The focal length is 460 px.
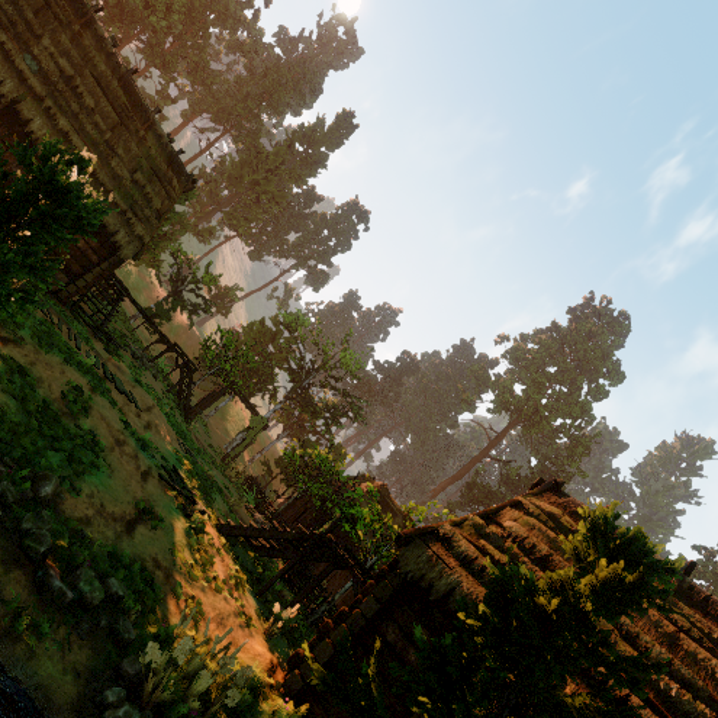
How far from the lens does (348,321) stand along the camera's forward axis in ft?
255

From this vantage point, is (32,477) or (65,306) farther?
(65,306)

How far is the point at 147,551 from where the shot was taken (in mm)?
8761

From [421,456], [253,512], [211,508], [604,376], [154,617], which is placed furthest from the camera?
[421,456]

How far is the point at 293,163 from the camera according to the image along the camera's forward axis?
61.6 meters

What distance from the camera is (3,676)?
16.6 ft

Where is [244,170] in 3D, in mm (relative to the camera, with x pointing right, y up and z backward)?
(-13726, 22603, -53603)

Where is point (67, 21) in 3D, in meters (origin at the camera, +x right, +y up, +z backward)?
(-10.56, 12.25, -15.61)

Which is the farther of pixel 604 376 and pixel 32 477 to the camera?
pixel 604 376

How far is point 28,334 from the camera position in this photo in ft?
34.7

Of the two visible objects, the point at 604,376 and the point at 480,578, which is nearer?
the point at 480,578

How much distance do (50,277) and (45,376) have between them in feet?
20.2

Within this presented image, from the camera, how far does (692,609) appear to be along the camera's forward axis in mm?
10488

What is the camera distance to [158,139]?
65.2ft

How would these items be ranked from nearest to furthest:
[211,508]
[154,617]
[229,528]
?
[154,617] < [229,528] < [211,508]

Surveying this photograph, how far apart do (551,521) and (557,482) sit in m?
1.83

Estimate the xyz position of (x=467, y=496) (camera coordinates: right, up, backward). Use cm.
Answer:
(1383, -1753, -6162)

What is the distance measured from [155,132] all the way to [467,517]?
19942mm

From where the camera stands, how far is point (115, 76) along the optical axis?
17.7 meters

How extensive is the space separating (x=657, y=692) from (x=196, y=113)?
60.1m

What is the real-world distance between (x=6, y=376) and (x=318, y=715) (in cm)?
833

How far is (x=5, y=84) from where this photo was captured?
13.2 meters

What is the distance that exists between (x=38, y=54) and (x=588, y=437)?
68.9m
